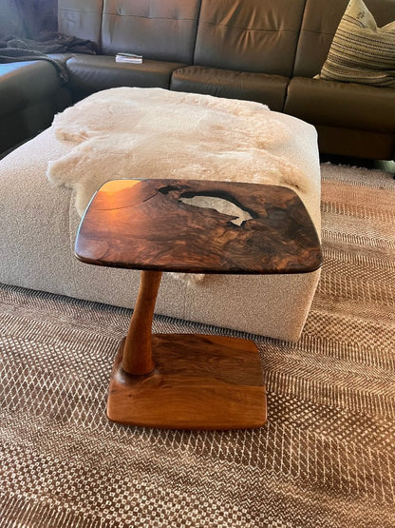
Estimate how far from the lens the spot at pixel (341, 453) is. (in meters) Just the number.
1.7
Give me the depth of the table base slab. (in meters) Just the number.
1.8
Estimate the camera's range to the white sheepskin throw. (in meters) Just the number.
2.1
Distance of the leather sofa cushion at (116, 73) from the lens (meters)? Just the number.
3.4
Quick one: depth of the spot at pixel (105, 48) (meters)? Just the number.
3.8
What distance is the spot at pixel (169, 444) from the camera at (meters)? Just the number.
1.7
